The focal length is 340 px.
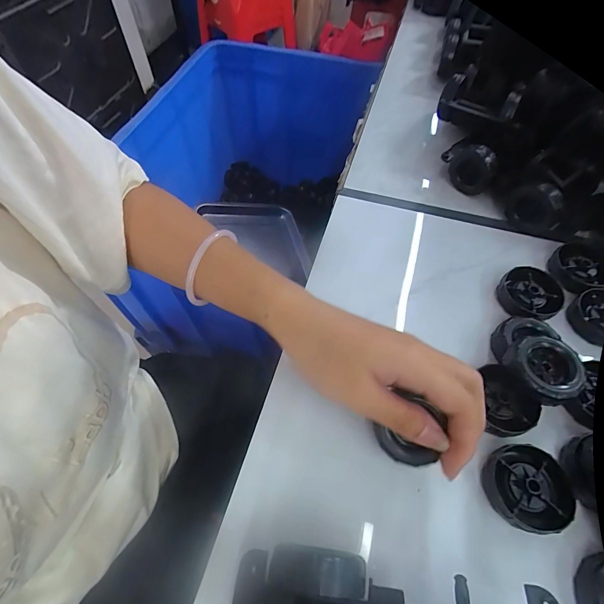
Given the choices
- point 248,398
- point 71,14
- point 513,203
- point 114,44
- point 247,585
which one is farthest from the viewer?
point 114,44

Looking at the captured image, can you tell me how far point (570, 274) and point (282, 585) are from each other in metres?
0.313

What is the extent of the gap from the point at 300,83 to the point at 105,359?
2.453 feet

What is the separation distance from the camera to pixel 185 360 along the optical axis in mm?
461

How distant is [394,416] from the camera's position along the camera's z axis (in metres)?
0.192

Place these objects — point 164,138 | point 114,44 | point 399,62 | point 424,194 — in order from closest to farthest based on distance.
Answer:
point 424,194 < point 399,62 < point 164,138 < point 114,44

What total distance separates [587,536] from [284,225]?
0.852 meters

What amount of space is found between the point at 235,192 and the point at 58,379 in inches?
32.48

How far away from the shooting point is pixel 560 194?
0.304 meters

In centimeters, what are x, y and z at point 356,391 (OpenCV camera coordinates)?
(3.1, 5.1, 19.4)

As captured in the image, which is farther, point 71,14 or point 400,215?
point 71,14

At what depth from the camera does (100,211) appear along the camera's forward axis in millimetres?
250

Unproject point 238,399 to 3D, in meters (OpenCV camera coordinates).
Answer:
(-0.086, 0.131, 0.462)

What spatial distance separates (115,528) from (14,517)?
0.374 ft

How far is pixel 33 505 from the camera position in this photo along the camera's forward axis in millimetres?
232

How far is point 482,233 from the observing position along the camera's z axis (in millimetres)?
330

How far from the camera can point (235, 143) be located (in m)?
0.954

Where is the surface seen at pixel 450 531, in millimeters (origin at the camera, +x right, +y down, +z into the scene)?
(89, 138, 206)

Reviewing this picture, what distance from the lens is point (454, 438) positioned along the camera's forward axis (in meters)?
0.188

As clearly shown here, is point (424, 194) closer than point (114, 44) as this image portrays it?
Yes

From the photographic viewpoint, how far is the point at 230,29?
61.73 inches

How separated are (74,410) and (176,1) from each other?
2684mm

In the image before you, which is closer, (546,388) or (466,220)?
(546,388)
